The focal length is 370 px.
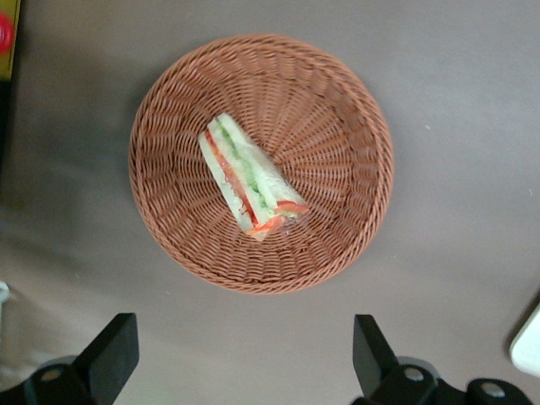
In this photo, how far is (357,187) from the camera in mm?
431

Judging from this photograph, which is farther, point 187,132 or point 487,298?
point 487,298

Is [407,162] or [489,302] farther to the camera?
[489,302]

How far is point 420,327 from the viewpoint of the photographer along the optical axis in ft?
1.67

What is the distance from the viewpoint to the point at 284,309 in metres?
0.52

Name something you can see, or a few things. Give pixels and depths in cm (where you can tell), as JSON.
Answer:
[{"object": "clear-wrapped triangular sandwich", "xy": [251, 173]}, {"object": "round reddish-brown wicker basket", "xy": [349, 112], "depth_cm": 39.5}]

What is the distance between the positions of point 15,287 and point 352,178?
517 mm

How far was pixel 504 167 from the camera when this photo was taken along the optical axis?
16.87 inches

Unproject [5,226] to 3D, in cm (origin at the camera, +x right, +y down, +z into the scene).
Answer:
(-37.3, 3.3, 52.1)

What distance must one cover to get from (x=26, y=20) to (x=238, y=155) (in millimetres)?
301

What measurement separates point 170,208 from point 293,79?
0.21 meters

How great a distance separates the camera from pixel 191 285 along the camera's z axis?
1.719 feet

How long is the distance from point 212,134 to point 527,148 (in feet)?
1.19

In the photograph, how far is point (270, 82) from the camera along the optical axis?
1.358 feet

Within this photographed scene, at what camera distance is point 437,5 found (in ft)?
1.25

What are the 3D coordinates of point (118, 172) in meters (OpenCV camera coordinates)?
(-0.196, -0.039, 0.478)

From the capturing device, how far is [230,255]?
1.555 feet

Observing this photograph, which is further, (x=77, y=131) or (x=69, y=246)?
(x=69, y=246)
